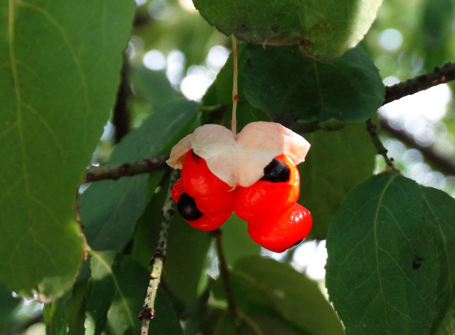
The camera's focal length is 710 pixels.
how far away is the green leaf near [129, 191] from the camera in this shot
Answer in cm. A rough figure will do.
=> Roughly 9 cm
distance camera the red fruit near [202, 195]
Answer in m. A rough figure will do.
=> Roughly 0.07 m
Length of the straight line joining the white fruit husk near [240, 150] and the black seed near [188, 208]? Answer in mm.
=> Roughly 8 mm
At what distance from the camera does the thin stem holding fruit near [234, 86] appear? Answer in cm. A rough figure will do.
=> Roughly 7 cm
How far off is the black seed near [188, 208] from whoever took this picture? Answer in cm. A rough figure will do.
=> Roughly 7 cm
